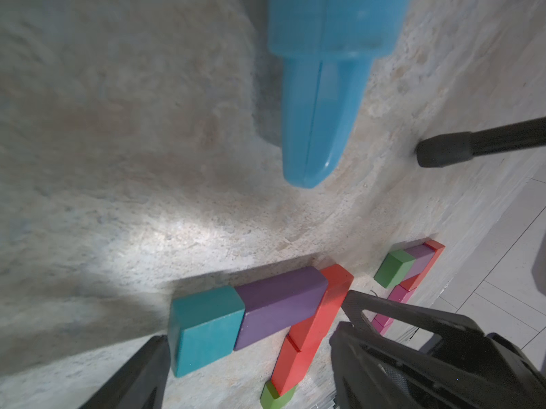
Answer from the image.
- true distance the point at 128,161 to the point at 520,282: 80.5cm
- nearest pick (the point at 318,209, the point at 135,201): the point at 135,201
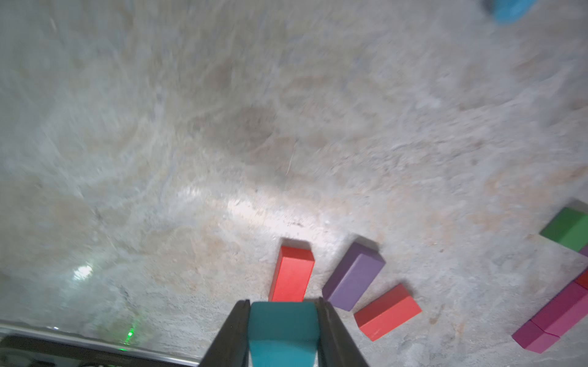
- true distance the point at 186,324 to the point at 265,246: 11.2cm
- nearest pick (the point at 114,265, the point at 186,324): the point at 114,265
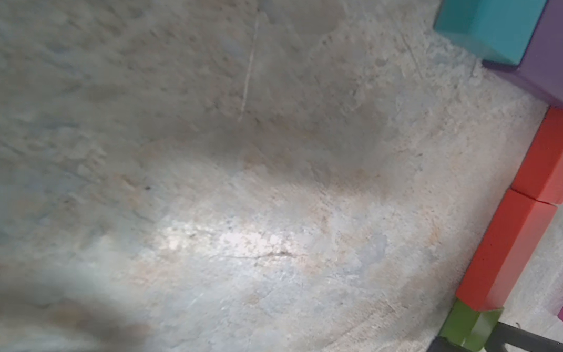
- true distance the point at 427,66 to the point at 270,75: 5.3cm
- nearest pick (the point at 270,75, the point at 460,172): the point at 270,75
